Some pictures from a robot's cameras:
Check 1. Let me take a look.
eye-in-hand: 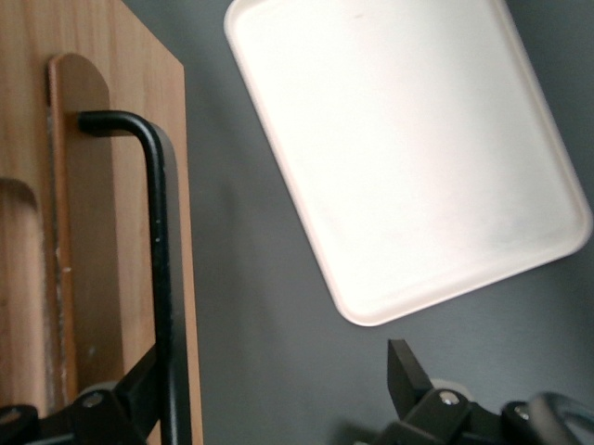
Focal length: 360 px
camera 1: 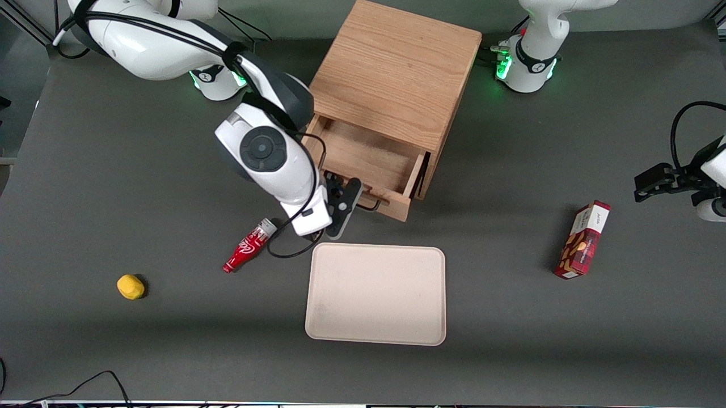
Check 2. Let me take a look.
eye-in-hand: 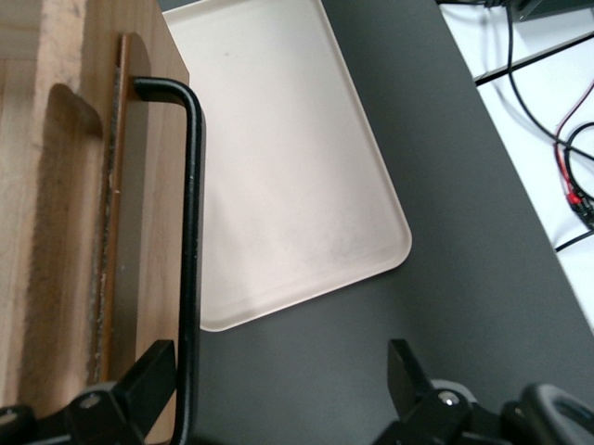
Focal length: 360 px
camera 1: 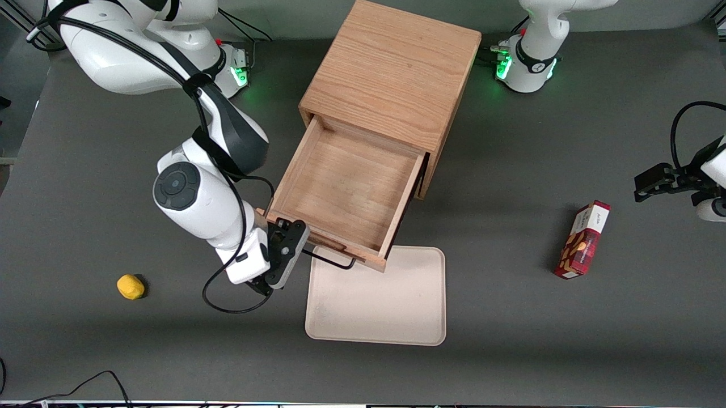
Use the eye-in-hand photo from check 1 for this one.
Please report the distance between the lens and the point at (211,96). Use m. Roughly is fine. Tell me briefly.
0.41 m.
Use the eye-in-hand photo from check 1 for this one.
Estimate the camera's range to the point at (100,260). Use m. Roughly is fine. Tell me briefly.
The depth is 0.14 m.
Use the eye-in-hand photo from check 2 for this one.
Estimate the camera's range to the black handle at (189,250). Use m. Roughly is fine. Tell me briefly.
Approximately 0.15 m.
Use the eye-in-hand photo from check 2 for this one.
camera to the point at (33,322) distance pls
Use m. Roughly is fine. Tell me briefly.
I'd estimate 0.12 m.
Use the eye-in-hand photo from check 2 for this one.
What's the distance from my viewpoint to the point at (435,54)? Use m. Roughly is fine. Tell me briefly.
Maybe 0.45 m.
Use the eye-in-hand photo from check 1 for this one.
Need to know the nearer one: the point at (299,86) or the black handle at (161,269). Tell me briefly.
That's the black handle at (161,269).
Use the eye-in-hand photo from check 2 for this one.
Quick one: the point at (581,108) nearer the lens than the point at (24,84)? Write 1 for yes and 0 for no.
0
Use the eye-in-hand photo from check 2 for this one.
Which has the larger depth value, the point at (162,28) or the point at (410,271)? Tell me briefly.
Probably the point at (410,271).
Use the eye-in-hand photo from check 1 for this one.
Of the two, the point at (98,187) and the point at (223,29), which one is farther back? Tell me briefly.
I'd go with the point at (223,29).
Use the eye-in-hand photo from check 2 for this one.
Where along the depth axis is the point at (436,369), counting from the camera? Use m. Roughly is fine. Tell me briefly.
Roughly 0.41 m from the viewpoint.
